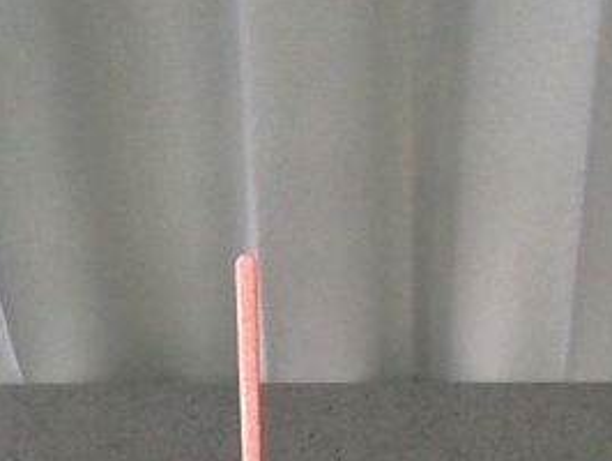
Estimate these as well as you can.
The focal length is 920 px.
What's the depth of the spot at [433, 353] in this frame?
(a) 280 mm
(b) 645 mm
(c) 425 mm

b

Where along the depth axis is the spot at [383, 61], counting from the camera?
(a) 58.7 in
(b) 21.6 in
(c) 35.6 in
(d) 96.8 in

b

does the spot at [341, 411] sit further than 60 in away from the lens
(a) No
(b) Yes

a

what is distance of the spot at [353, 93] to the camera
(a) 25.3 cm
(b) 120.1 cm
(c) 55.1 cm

c

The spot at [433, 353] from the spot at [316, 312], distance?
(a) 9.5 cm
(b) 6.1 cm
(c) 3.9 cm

a

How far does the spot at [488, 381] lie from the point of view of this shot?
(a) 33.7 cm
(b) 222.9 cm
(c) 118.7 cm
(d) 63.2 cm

d

